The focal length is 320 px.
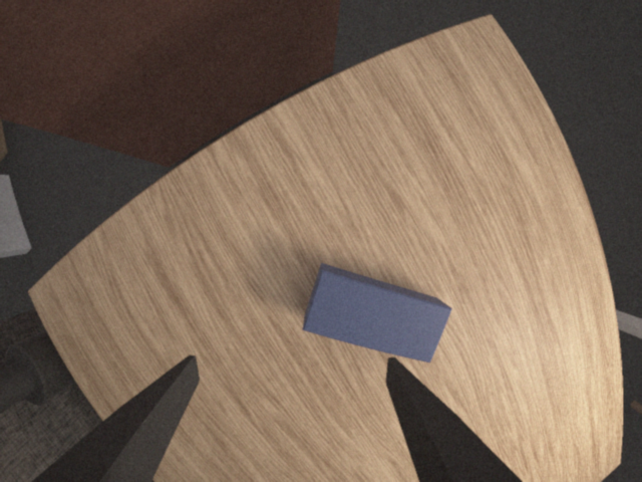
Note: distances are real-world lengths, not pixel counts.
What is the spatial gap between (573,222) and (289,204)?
1.012 feet

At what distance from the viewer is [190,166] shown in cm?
27.6

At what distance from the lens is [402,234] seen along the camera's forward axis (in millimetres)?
283

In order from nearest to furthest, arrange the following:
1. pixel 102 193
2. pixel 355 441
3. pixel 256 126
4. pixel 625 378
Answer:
pixel 256 126 < pixel 355 441 < pixel 102 193 < pixel 625 378

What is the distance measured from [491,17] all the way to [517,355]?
0.376 meters

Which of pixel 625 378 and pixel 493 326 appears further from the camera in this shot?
pixel 625 378

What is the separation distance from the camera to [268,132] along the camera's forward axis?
27.4 centimetres

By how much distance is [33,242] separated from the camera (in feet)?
3.444

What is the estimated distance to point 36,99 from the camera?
35.5 centimetres

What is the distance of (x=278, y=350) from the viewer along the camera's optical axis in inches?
11.42

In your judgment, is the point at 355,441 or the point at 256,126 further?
the point at 355,441

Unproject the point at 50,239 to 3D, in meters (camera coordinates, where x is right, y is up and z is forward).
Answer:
(-1.162, 0.006, 1.050)

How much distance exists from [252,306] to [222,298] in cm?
2.9

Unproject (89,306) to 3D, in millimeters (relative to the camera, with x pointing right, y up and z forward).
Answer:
(-252, -72, 285)

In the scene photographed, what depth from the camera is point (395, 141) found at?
0.905 feet

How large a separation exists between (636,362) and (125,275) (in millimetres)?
2293

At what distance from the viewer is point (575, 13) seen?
0.983 metres
